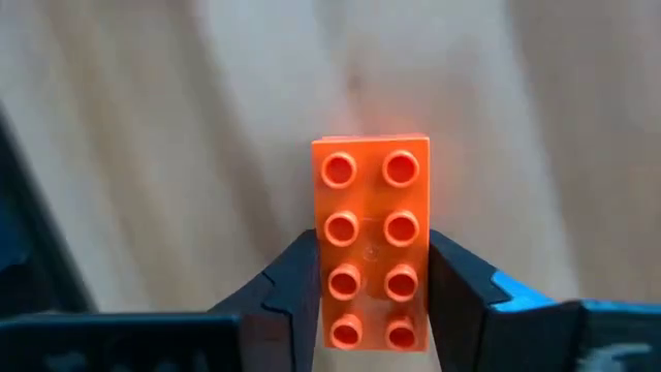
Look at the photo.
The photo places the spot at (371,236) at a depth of 9 centimeters.
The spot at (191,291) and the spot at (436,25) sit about 12 centimeters from each other.
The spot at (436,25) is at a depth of 10 centimeters.
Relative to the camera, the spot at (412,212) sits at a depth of 9 centimeters.
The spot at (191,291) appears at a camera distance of 13 centimeters.
